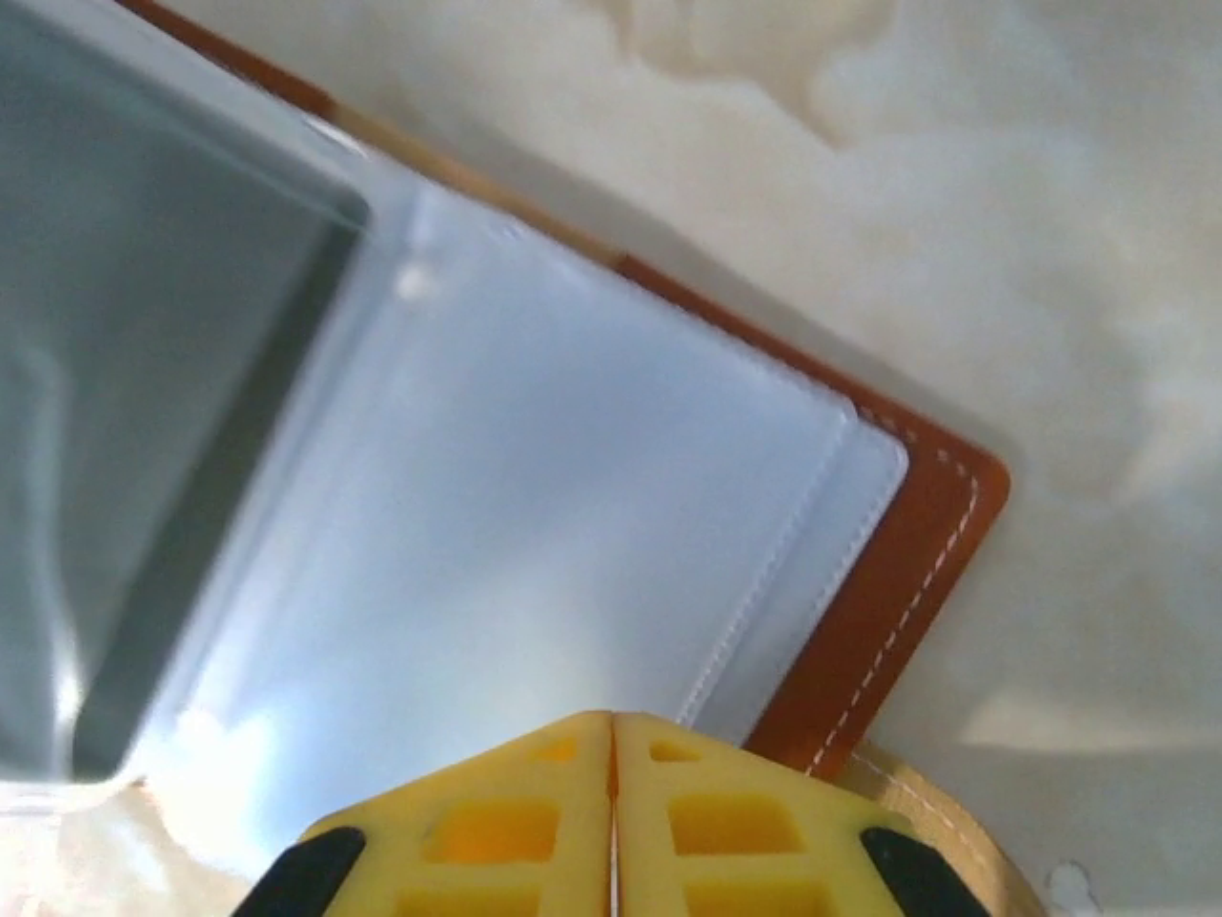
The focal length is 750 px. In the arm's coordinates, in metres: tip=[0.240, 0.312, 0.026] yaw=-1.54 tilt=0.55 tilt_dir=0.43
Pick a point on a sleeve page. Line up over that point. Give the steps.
Sleeve page: pixel (575, 554)
Where the gripper would land: (635, 724)
Error right in the picture ≈ -0.008 m
Error up in the picture ≈ 0.023 m
Picture right, in the arm's axes = (cos(yaw), sin(yaw)) = (cos(-1.54), sin(-1.54)) = (0.031, -1.000)
Picture up, in the arm's axes = (-sin(yaw), cos(yaw)) = (1.000, 0.031)
Move = error right × picture right + error up × picture up = -0.008 × (0.031, -1.000) + 0.023 × (1.000, 0.031) = (0.023, 0.009) m
New position = tip + move = (0.240, 0.312) + (0.023, 0.009) = (0.263, 0.321) m
Length of the move = √(0.023² + 0.009²) = 0.025 m
Already lined up (within 0.02 m)? 0.025 ≥ 0.02, so no
